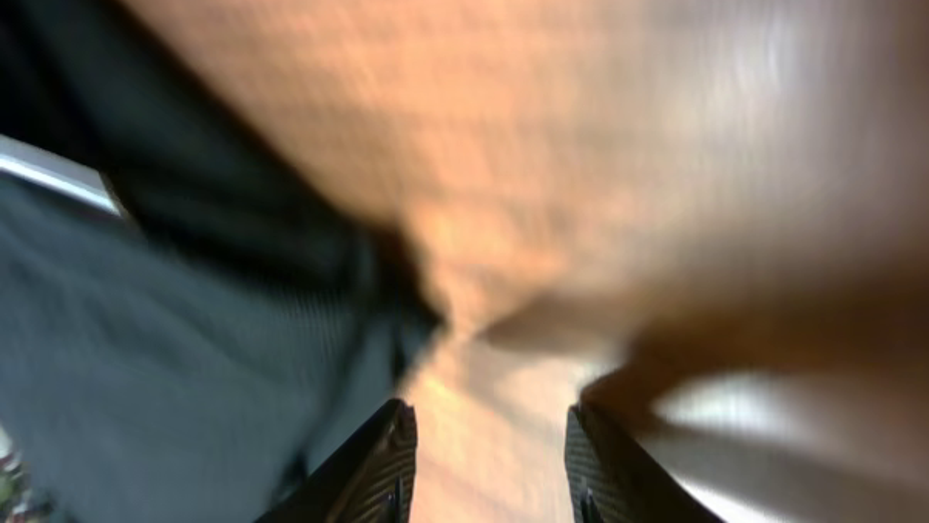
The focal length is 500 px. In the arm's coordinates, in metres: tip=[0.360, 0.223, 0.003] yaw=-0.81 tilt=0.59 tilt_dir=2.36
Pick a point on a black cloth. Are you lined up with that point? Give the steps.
Black cloth: pixel (218, 327)
Going straight down, the gripper lands at: (519, 392)
Gap right in the image: about -0.103 m
Gap up in the image: about -0.020 m (as if seen from straight overhead; perspective puts the point's pixel above the landing spot)
Image right, in the arm's axes = (cos(yaw), sin(yaw)) = (cos(-0.81), sin(-0.81)) = (0.689, -0.724)
Image up, in the arm's axes = (-sin(yaw), cos(yaw)) = (0.724, 0.689)
Move = gap right * image right + gap up * image up = -0.103 * (0.689, -0.724) + (-0.020) * (0.724, 0.689) = (-0.085, 0.061) m
Goal = tip + move = (0.360, 0.223) + (-0.085, 0.061) = (0.275, 0.284) m
Length of the move = sqrt((-0.085)^2 + 0.061^2) = 0.105 m
Lined up (within 0.02 m)? 0.105 >= 0.02, so no
